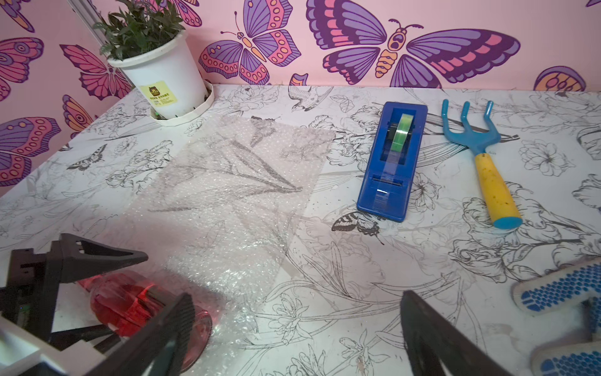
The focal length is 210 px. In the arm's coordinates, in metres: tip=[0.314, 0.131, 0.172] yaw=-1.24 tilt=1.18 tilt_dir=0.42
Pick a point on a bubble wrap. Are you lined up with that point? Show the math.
Bubble wrap: at (234, 182)
Going straight down, the gripper lands at: (326, 346)
Offset right in the image ≈ -0.141 m
Offset up in the image ≈ 0.217 m
Image right, in the arm's axes = (cos(yaw), sin(yaw)) = (cos(-1.24), sin(-1.24)) = (0.325, -0.946)
Image up, in the arm's axes = (-sin(yaw), cos(yaw)) = (0.946, 0.325)
Move = offset right * image right + offset up * image up = -0.141 * (0.325, -0.946) + 0.217 * (0.946, 0.325) = (0.159, 0.204) m
Target = tip + move = (0.314, 0.131) + (0.159, 0.204) = (0.473, 0.335) m
Length of the move = sqrt(0.159^2 + 0.204^2) = 0.259 m
Lined up (within 0.02 m)? 0.259 >= 0.02, so no
